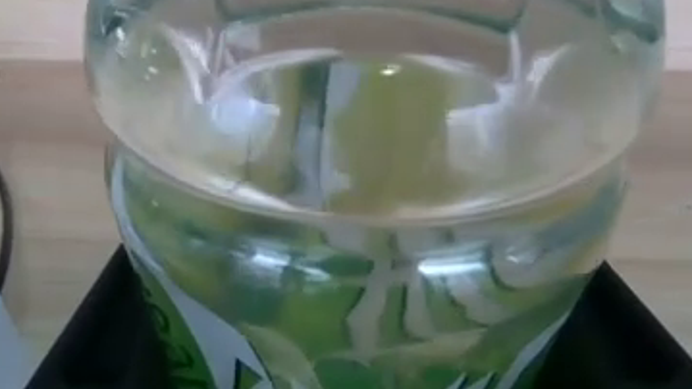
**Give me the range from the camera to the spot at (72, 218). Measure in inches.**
It's 12.7 in away.

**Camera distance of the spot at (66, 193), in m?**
Approximately 0.342 m.

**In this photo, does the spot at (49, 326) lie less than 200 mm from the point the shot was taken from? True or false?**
False.

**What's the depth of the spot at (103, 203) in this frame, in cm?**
That's 33.3 cm.

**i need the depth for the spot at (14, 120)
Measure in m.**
Roughly 0.411 m.

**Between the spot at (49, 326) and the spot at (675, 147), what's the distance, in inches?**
Approximately 13.4 in.

